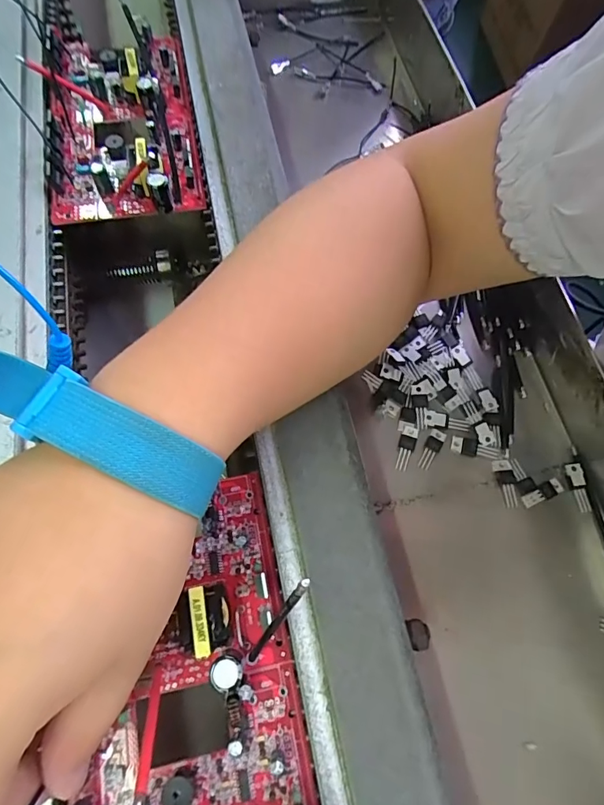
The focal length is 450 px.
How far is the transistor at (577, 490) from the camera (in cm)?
27.6
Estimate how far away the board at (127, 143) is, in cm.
29.4
